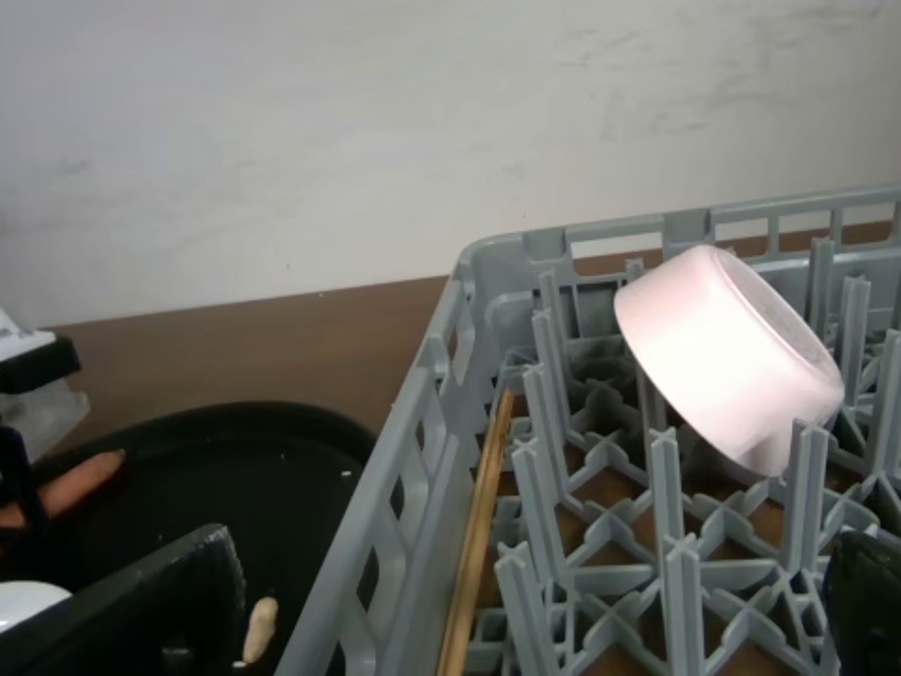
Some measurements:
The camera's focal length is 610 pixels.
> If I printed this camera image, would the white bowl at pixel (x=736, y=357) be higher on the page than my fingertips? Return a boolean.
True.
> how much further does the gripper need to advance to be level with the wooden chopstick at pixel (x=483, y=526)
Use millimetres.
Still 159mm.
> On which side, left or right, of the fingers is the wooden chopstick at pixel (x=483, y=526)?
left
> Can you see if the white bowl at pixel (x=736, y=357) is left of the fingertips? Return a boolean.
False
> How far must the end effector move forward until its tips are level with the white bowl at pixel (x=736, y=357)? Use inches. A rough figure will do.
6in forward.
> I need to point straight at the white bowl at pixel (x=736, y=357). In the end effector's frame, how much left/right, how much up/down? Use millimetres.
You'd move 88mm right and 43mm down.
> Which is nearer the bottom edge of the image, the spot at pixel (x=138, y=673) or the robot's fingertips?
The spot at pixel (x=138, y=673) is closer to the bottom edge than the robot's fingertips.
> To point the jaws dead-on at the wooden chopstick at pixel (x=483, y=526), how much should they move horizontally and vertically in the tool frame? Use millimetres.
It's 21mm left and 136mm down.
